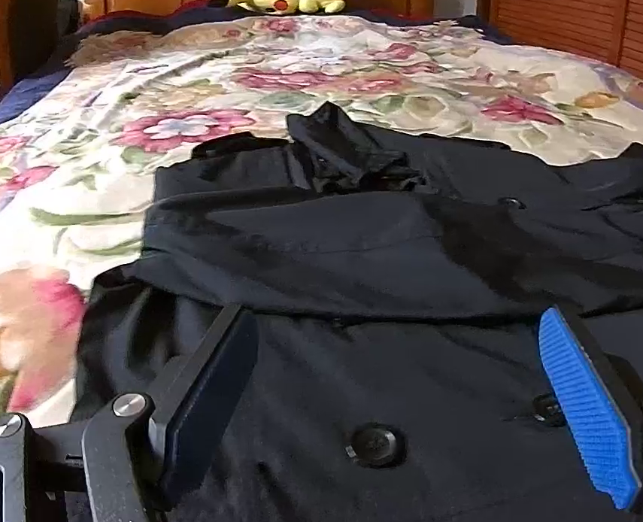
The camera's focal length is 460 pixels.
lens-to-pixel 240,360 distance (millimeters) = 101
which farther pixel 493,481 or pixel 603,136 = pixel 603,136
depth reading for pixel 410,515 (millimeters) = 159
